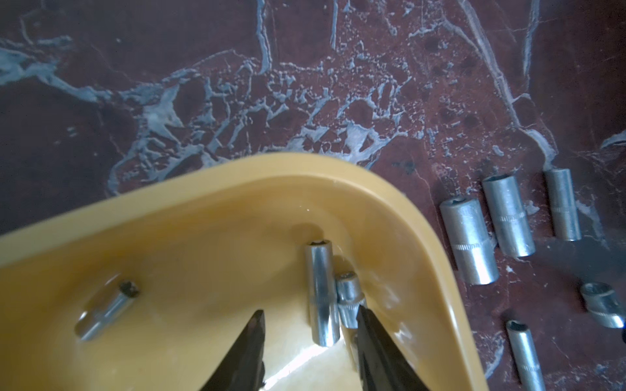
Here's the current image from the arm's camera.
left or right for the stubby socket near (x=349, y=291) Right.
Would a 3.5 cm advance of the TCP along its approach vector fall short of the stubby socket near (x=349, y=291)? No.
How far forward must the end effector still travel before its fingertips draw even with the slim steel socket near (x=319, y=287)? 16 mm.
